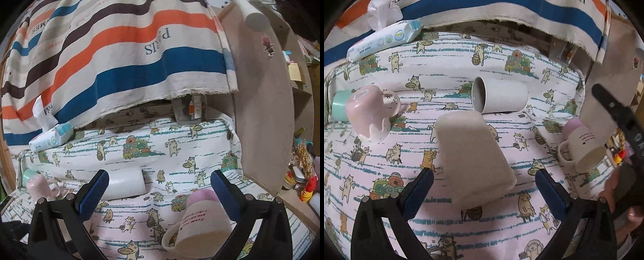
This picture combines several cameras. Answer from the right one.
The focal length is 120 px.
what depth is the white mug @ [581, 148] at
(Unit: centimetres) Digits only.
17.1
Need to know how long the white handleless cup @ [500, 98] is before moving on. (Unit: centimetres) Digits only.
13.4
Find the distance between the cat-print cloth @ [524, 59] and the camera. (Unit: centimetres) Digits only.
25.8
How far into the scene is the lilac cup @ [573, 124], counting from the camera (centimetres)? Digits only.
22.0
